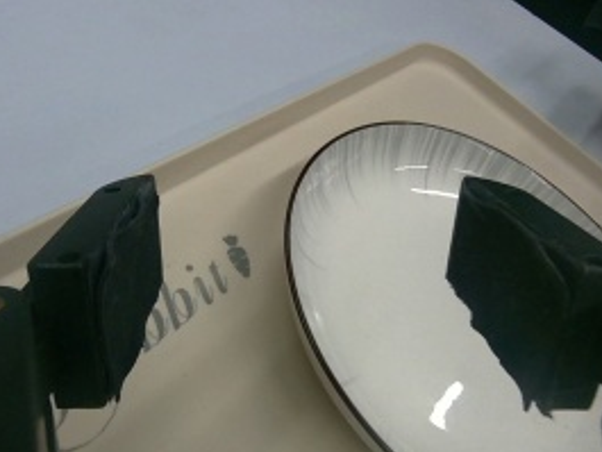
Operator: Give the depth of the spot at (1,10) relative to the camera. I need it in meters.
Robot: 0.236 metres.
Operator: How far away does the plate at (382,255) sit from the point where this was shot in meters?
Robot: 0.235 metres.
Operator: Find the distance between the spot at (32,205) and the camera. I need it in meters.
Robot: 0.181 metres.
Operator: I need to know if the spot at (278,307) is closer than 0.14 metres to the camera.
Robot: No.
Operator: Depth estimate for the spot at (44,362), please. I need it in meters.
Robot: 0.067 metres.
